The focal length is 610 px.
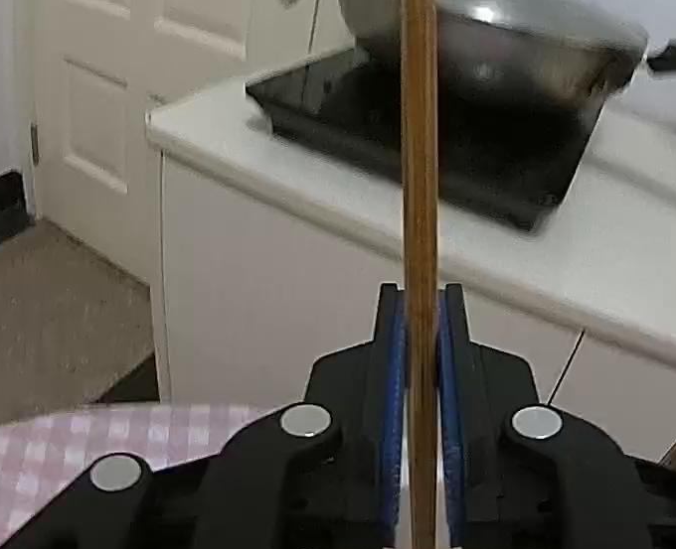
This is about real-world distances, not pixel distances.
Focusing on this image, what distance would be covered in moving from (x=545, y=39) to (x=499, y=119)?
0.119m

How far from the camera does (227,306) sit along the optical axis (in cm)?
57.1

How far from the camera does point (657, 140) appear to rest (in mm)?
692

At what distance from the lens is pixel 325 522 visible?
74mm

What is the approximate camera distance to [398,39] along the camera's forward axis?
0.500 meters

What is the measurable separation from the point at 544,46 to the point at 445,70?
8.9 cm

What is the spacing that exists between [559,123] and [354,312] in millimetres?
278

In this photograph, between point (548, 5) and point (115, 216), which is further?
point (115, 216)

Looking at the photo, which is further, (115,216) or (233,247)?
(115,216)

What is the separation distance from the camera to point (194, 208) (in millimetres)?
533

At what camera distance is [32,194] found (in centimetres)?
160.1

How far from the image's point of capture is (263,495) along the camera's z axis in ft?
0.236

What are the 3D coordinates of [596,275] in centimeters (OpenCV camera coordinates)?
(19.0, 0.5, 43.0)

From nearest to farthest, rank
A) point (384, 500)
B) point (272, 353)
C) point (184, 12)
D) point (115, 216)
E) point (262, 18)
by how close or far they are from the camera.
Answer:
point (384, 500)
point (272, 353)
point (262, 18)
point (184, 12)
point (115, 216)

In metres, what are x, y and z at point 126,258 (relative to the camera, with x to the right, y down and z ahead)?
(-0.538, -0.024, 1.510)

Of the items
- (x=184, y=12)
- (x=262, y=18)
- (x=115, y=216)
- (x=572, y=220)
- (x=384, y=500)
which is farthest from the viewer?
(x=115, y=216)

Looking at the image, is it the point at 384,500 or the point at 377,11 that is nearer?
the point at 384,500

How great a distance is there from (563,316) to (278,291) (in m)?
0.237

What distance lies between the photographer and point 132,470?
0.249 ft

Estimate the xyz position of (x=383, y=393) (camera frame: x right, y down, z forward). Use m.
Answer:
(0.006, 0.018, 0.091)

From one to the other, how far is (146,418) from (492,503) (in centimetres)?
32.0

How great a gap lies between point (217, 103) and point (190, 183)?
0.326 feet

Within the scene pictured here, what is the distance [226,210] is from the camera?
515 millimetres
